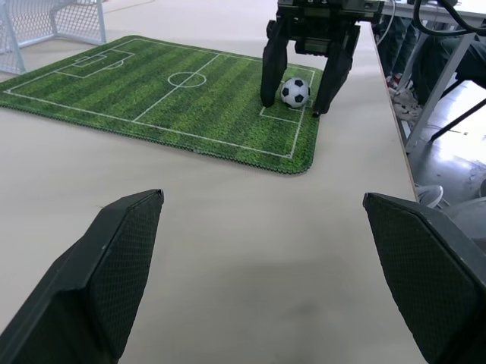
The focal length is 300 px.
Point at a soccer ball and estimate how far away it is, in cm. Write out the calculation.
Position in the image: (296, 90)
Endpoints: (285, 103), (306, 82)
Span in pixels = sqrt((306 - 285)**2 + (103 - 82)**2) = 30 px
True span ~ 2.3 cm
Depth = focal length * true span / span in pixels = 300 * 2.3 / 30 = 23.0 cm
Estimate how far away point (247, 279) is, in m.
0.116
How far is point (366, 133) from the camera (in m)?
0.221
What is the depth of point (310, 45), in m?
0.240
